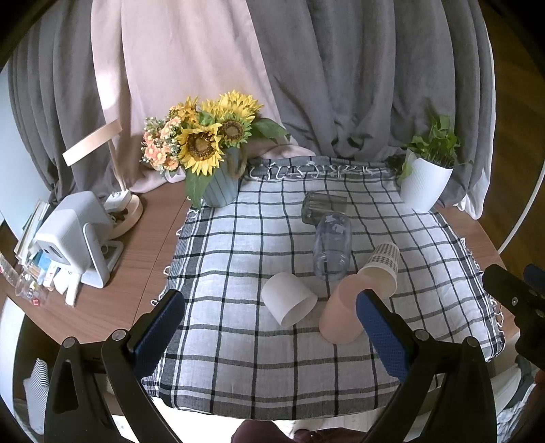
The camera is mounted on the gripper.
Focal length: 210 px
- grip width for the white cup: 6.7 cm
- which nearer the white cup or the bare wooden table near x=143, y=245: the white cup
